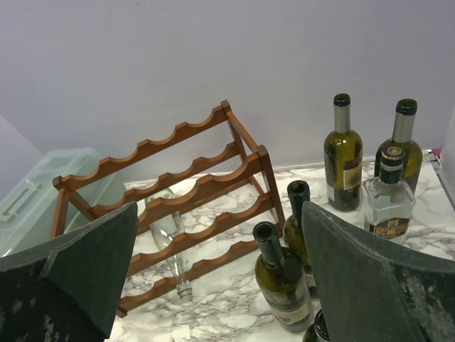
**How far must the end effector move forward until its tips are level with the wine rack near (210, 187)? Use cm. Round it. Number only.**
22

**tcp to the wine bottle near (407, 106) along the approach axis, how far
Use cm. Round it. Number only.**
27

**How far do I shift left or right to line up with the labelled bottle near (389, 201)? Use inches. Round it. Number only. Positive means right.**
10

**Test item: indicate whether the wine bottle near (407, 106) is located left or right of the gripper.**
right

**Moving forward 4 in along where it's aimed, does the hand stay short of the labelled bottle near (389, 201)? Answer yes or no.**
yes

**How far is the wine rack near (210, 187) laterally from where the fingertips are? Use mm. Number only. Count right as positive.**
-26

